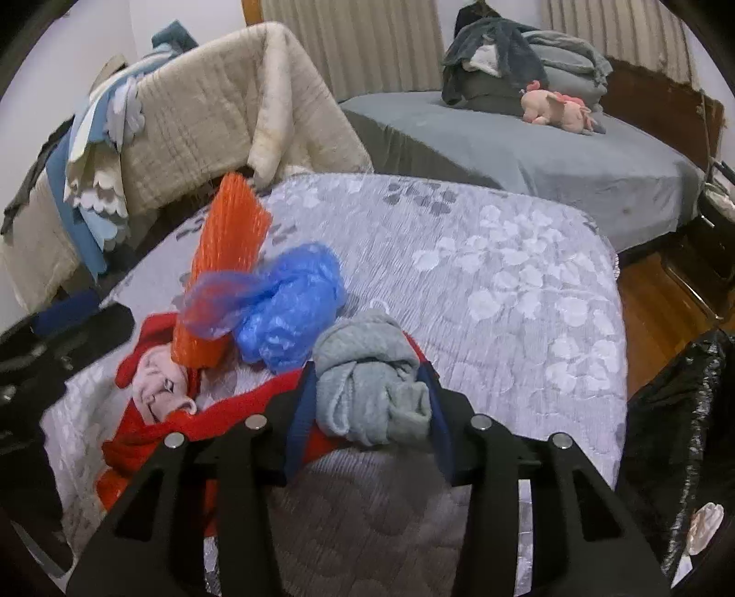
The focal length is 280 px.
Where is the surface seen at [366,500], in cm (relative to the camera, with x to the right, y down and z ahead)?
(-0.2, 9.5, 11.1)

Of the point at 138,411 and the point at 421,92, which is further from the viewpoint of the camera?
the point at 421,92

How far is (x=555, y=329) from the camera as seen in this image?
0.506 ft

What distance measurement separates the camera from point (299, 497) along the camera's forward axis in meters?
0.114

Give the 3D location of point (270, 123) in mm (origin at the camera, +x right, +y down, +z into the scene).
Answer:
(-145, -261, 336)

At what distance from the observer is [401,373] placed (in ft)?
0.371

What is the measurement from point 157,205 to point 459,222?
558mm

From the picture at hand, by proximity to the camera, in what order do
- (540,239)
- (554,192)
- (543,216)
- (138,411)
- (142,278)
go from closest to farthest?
(138,411) < (540,239) < (543,216) < (142,278) < (554,192)

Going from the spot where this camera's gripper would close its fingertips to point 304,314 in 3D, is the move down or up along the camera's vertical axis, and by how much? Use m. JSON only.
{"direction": "up", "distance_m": 0.029}

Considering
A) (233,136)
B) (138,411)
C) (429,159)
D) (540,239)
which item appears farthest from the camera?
(429,159)

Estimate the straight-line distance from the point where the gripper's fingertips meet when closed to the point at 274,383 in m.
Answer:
0.047

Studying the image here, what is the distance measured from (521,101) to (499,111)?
194 millimetres

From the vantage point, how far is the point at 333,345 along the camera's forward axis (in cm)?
11.5

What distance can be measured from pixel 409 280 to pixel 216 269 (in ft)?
0.444

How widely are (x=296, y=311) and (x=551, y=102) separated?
3.752 feet

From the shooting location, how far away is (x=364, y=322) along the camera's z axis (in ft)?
0.400

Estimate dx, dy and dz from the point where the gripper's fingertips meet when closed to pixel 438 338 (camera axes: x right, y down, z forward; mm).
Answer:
(41, -14, 41)

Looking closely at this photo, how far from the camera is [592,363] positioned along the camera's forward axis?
13.0 cm

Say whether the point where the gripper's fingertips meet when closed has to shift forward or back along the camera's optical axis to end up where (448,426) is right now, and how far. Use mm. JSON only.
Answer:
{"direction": "back", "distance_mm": 51}

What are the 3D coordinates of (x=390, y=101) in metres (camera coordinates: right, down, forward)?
(0.112, -1.086, 1.247)

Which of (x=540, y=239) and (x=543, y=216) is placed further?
(x=543, y=216)

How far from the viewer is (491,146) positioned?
0.515 metres

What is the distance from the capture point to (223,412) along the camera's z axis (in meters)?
0.108

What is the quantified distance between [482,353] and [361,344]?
0.084 metres

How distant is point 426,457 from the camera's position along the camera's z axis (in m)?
0.122

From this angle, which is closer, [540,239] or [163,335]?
[163,335]

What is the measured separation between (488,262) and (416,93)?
1888mm
